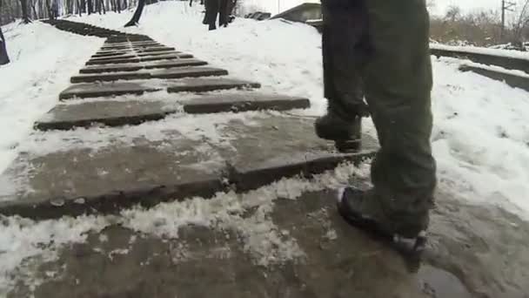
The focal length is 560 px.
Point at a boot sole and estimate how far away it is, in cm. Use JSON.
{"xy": [380, 234], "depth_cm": 157.0}
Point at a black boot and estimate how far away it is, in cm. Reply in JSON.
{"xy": [380, 220], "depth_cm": 154.5}
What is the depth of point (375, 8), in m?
1.428
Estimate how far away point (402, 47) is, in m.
1.430
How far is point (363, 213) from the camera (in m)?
1.590
